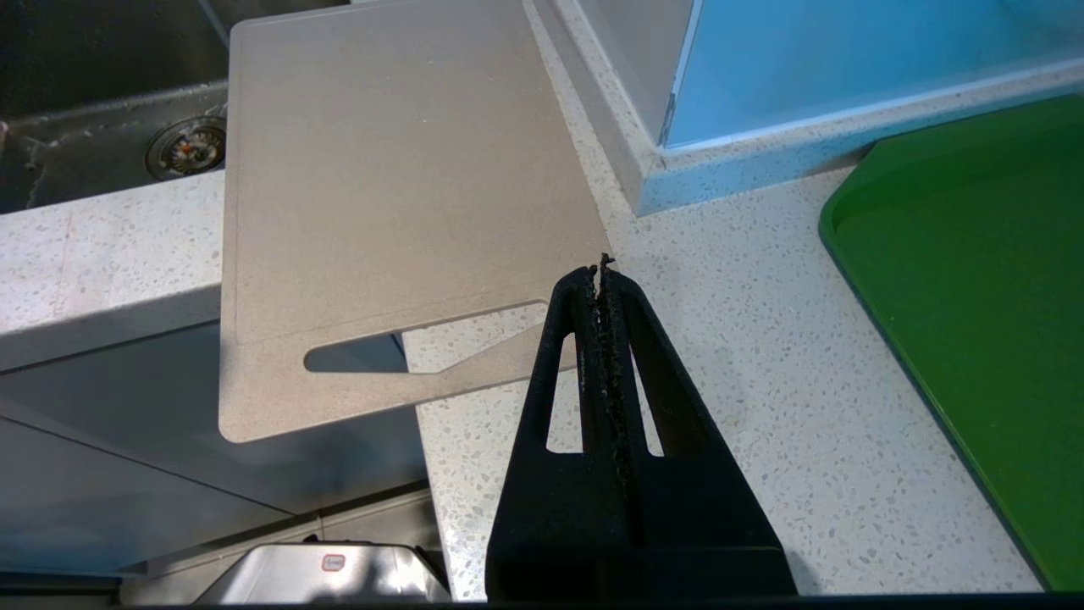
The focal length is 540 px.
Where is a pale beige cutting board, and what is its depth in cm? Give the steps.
Location: (389, 186)
Edge pixels: (223, 234), (585, 179)
Apparent size = √((585 − 223)² + (234 − 179)²) = 366 px
Actual size ≈ 25.2 cm
Distance = focal length × actual size / apparent size = 540 × 25.2 / 366 = 37.2 cm
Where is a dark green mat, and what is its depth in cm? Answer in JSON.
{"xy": [982, 297], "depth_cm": 34.8}
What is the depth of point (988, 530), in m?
0.281
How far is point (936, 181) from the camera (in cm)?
37.8
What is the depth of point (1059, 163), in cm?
39.9
